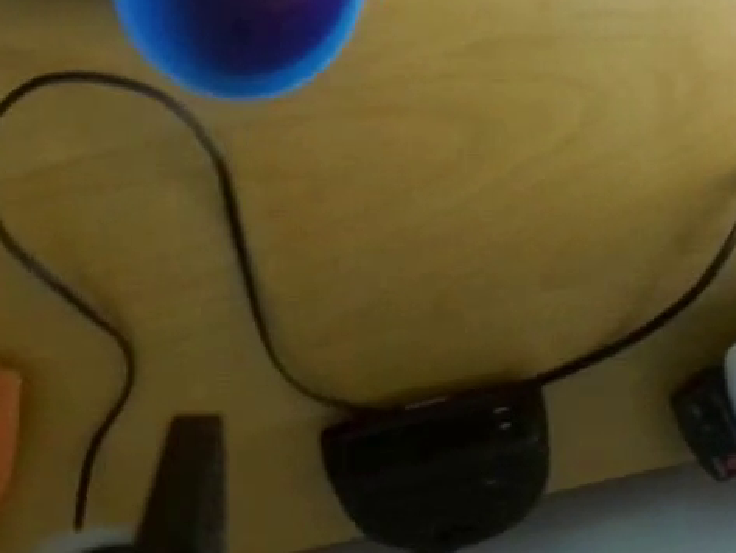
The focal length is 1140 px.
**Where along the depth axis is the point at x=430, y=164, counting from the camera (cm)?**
About 47.5 cm.

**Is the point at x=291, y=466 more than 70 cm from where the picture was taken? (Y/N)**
N.

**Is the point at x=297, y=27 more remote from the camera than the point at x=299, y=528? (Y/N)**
N.

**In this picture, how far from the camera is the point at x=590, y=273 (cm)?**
About 49.6 cm.

